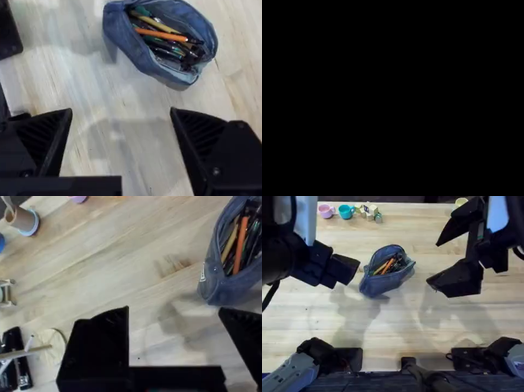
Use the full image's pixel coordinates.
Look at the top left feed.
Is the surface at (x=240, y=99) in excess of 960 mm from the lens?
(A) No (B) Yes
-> (A) No
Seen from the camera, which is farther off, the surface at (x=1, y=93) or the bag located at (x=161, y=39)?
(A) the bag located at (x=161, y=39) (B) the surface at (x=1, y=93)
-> (B) the surface at (x=1, y=93)
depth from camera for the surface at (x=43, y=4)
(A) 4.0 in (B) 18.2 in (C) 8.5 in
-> (B) 18.2 in
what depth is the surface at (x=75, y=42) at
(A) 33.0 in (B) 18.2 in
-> (B) 18.2 in
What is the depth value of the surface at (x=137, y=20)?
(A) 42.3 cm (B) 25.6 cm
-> (A) 42.3 cm
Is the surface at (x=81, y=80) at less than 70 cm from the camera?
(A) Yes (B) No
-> (A) Yes
